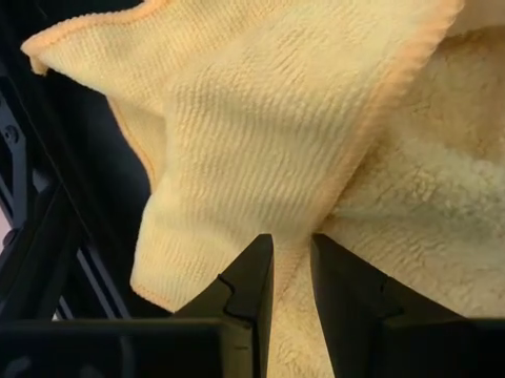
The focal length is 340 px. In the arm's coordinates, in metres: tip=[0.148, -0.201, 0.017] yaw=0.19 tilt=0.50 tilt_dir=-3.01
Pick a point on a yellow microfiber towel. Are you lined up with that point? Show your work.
Yellow microfiber towel: at (343, 137)
Where the gripper would land: (293, 252)
Offset right in the image ~ 0.017 m
Offset up in the image ~ 0.040 m
Image right, in the arm's axes = (cos(yaw), sin(yaw)) = (cos(0.19), sin(0.19)) = (0.982, 0.189)
Image up, in the arm's axes = (-sin(yaw), cos(yaw)) = (-0.189, 0.982)
Move = offset right * image right + offset up * image up = 0.017 * (0.982, 0.189) + 0.040 * (-0.189, 0.982) = (0.009, 0.042) m
Target = tip + move = (0.148, -0.201) + (0.009, 0.042) = (0.157, -0.159) m
Length of the move = sqrt(0.009**2 + 0.042**2) = 0.043 m
Lined up (within 0.02 m)? 0.043 >= 0.02, so no
